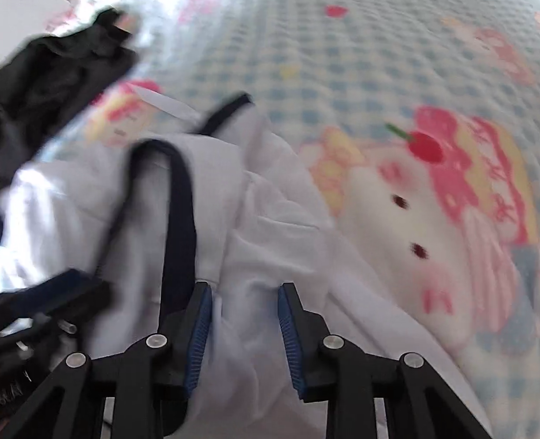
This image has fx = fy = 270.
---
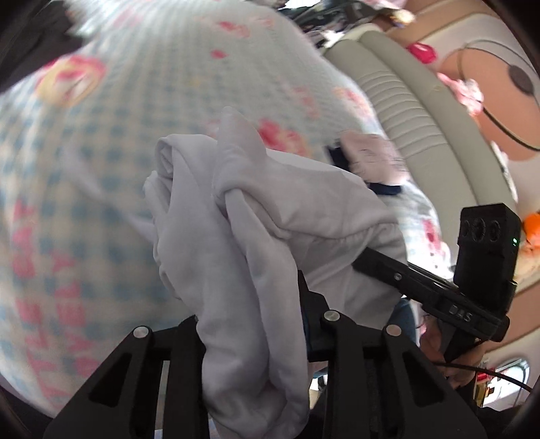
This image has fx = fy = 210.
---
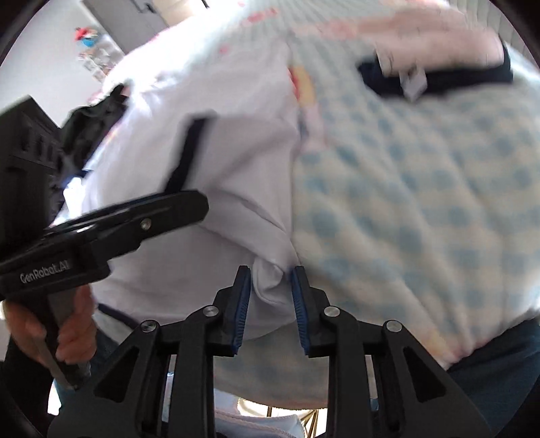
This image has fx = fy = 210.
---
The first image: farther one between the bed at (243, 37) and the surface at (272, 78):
The bed at (243, 37)
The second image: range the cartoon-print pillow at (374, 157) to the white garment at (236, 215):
0.435 metres
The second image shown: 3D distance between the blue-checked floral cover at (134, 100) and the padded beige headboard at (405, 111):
1.007 metres
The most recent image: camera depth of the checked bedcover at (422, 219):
0.106 metres
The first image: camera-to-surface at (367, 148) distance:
0.177 metres
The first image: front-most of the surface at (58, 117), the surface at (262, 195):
The surface at (262, 195)
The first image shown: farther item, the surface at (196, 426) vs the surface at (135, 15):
The surface at (135, 15)
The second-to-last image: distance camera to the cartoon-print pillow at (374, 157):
0.400 metres
